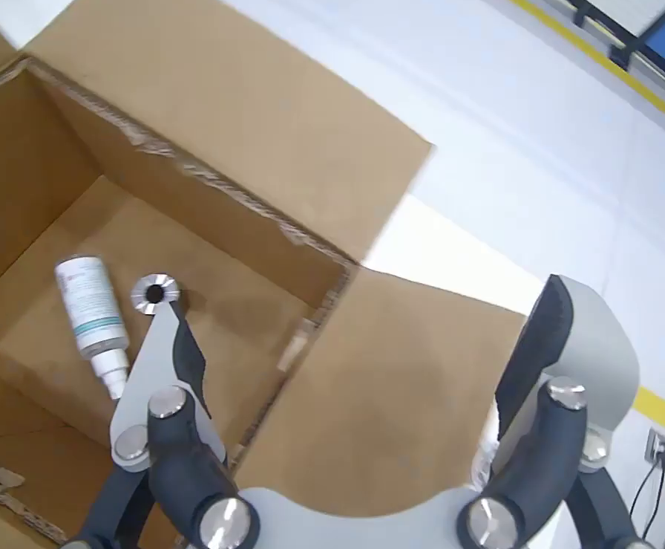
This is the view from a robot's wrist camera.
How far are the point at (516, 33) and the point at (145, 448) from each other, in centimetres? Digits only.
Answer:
212.1
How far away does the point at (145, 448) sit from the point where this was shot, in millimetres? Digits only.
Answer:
82
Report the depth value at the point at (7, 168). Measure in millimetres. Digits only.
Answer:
311
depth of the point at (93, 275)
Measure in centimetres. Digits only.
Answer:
34.9
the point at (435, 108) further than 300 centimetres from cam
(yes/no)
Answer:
No.
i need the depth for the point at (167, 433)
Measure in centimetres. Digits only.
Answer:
8.0
